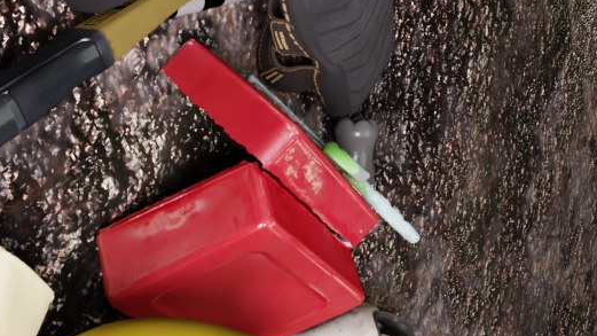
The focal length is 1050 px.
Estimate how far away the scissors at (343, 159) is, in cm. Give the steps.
Opposite edges: (253, 75), (416, 244)
Actual size across the line of sight ≈ 17.0 cm
Apparent size = sqrt((416 - 253)^2 + (244 - 75)^2) = 235 px
Depth = focal length * actual size / apparent size = 1050 * 17.0 / 235 = 76.0 cm
